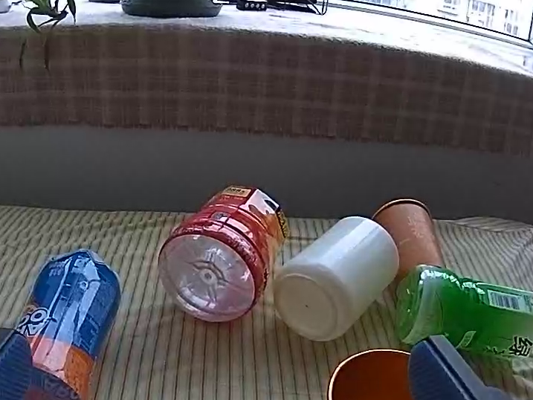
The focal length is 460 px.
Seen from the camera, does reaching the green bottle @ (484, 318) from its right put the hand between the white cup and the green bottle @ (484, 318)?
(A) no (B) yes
A
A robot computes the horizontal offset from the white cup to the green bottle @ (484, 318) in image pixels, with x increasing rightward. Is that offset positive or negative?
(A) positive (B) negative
A
